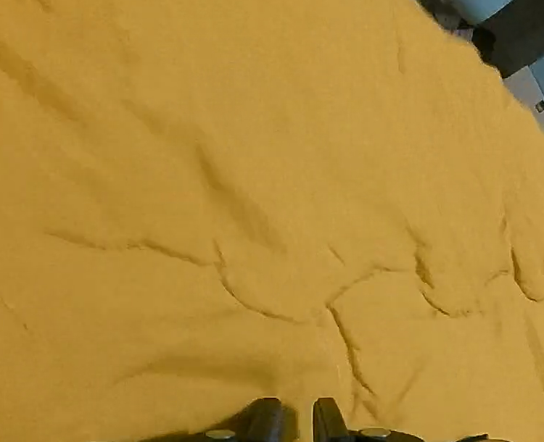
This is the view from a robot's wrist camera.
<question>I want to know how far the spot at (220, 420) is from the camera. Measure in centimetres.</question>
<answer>12.9 cm</answer>
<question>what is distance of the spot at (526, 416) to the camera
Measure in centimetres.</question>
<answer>25.8 cm</answer>
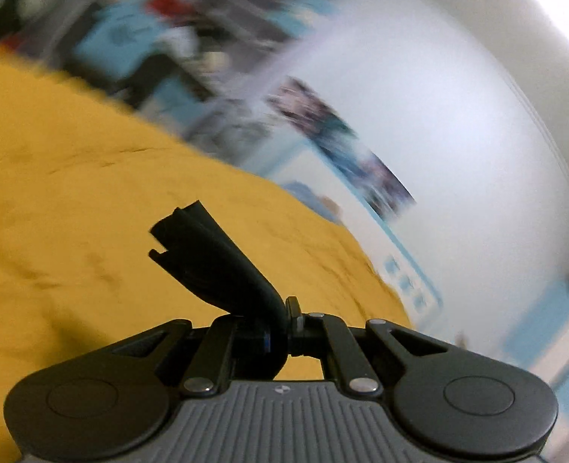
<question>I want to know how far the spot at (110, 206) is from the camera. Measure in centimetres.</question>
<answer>30.7 cm</answer>
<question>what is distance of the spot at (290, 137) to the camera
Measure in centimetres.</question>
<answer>193.7 cm</answer>
